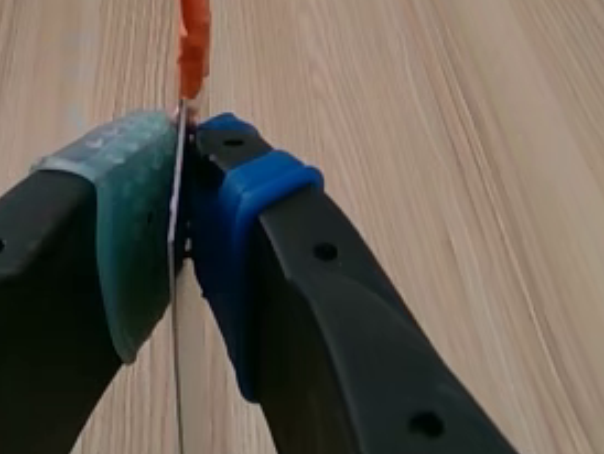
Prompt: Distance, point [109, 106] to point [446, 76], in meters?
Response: ~0.246 m

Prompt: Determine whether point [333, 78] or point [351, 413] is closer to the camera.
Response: point [351, 413]

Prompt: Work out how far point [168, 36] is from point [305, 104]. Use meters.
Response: ~0.131 m

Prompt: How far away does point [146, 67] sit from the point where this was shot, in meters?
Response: ~0.636 m

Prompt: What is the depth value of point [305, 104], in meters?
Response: ~0.610 m

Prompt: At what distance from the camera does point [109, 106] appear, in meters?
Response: ~0.607 m

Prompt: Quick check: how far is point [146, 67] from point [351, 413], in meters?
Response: ~0.596 m

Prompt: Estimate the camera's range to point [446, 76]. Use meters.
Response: ~0.631 m

